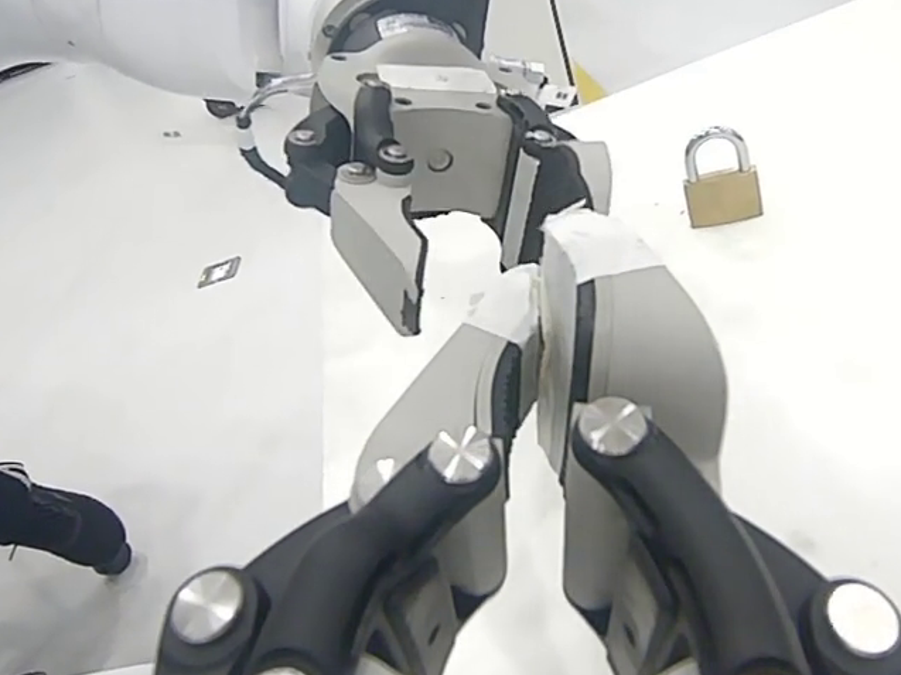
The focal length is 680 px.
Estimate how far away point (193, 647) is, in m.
0.07
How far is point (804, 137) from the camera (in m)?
0.48
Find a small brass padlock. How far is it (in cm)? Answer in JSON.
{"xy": [724, 195], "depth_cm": 41.7}
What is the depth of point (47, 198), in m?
2.90
